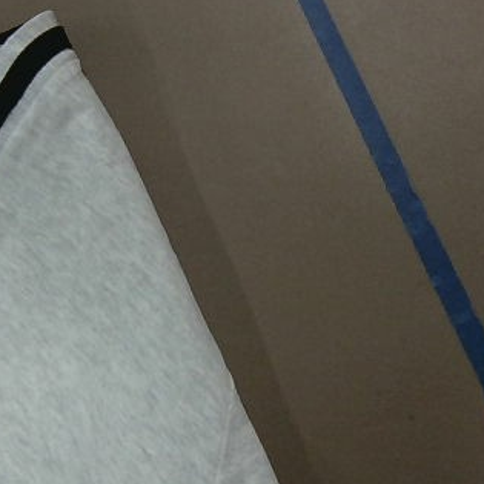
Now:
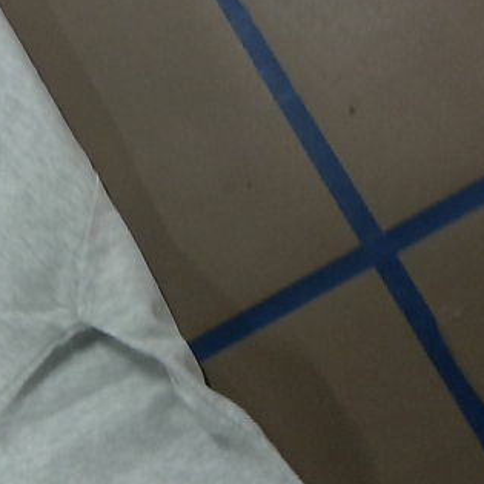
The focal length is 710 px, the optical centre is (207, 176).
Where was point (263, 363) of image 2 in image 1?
out of view
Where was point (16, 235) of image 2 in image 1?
[130, 436]
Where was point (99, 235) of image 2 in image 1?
[234, 460]
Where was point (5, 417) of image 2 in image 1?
out of view
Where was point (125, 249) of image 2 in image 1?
[262, 480]
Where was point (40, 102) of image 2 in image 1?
[173, 281]
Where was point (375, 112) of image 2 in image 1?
out of view
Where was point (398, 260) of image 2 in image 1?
out of view
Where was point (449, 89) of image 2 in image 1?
out of view
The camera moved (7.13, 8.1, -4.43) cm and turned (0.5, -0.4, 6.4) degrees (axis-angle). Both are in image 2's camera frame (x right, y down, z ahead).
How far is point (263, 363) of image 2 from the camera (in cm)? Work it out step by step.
In image 1: out of view, so can't triangulate
Estimated depth ≈ 29.4 cm
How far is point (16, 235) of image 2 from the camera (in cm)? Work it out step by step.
In image 1: (130, 436)
Lens distortion: small
Corrected for the turn = (130, 436) rotated by (-0.5, 0.4, -6.4) degrees = (165, 450)
Disparity in y = 450 − 235 = 215 px
Pixels from centre = 450 − 176 = 274 px
Depth = (focal length × move down − pixels from centre × move ahead) ÷ disparity = (710 × 8.1 − 274 × (-4.43)) ÷ 215 = (5751 − (-1213.82)) ÷ 215 = 6964.82 ÷ 215 = 32.4 cm
